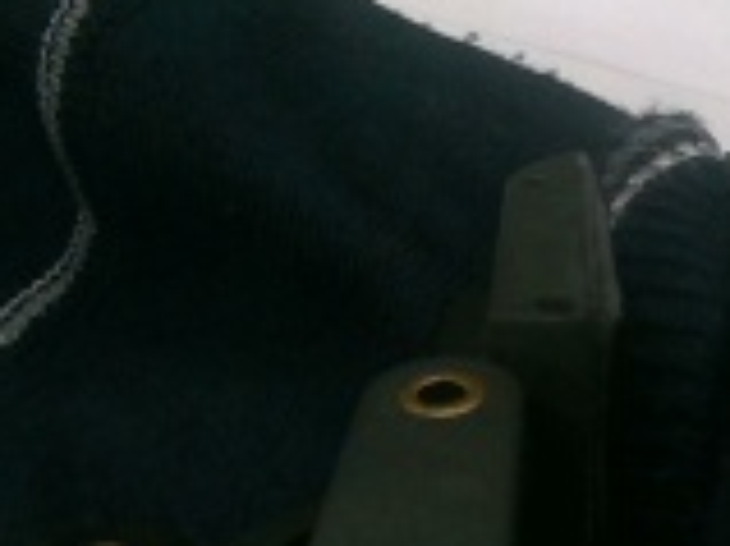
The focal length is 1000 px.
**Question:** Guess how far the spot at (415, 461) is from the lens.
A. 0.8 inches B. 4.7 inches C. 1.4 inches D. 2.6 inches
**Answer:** D

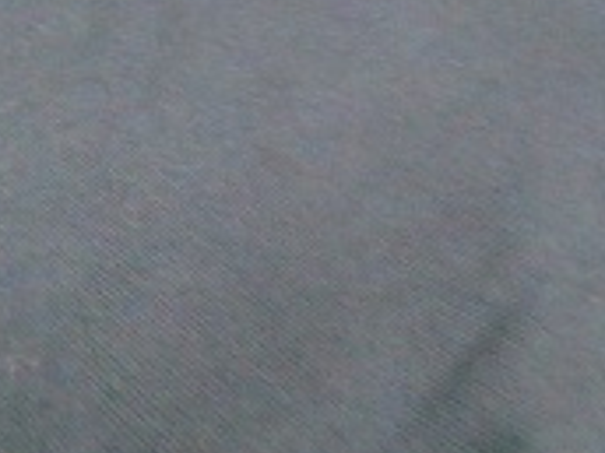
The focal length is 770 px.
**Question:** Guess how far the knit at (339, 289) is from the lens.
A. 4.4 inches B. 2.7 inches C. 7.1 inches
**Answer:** C

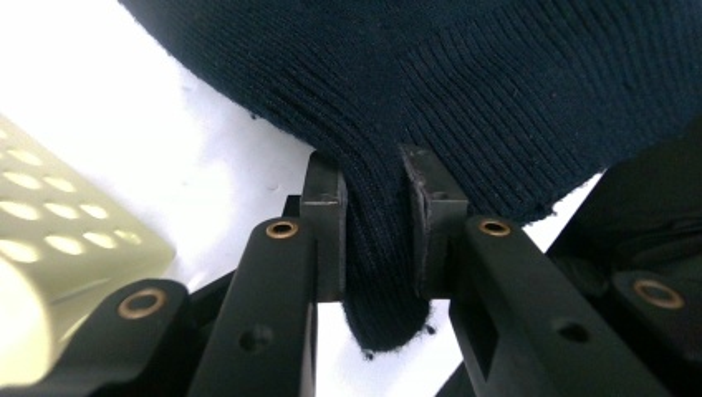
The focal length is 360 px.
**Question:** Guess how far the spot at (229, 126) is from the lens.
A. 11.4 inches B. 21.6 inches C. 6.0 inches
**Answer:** C

